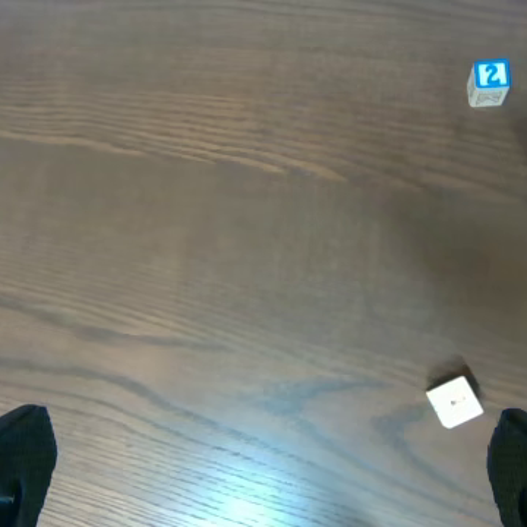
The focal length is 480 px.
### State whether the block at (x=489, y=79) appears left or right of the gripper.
Right

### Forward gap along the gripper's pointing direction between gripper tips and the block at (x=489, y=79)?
39.3 centimeters

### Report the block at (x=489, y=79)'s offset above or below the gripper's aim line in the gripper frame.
3.4 centimeters up

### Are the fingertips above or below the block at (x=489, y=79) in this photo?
Below

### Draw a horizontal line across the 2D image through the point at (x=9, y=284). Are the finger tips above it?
No

